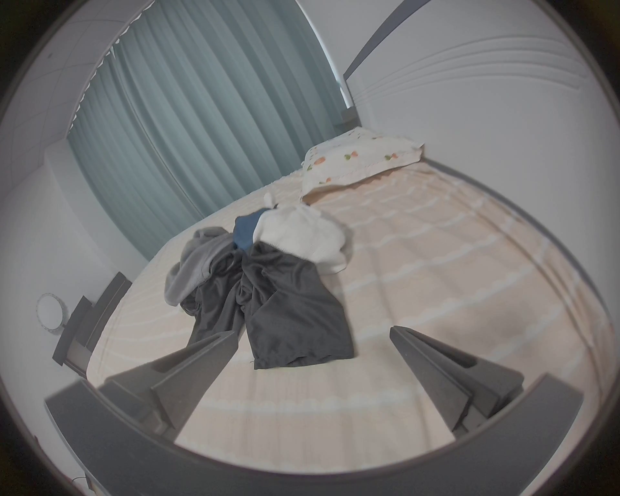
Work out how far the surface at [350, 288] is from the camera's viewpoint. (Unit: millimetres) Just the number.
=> 254
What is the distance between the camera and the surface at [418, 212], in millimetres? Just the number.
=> 311
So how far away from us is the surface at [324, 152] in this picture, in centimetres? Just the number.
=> 61.4
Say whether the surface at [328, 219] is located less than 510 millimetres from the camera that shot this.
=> yes
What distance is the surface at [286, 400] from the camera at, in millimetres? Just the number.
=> 160
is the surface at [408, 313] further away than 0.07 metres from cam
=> yes
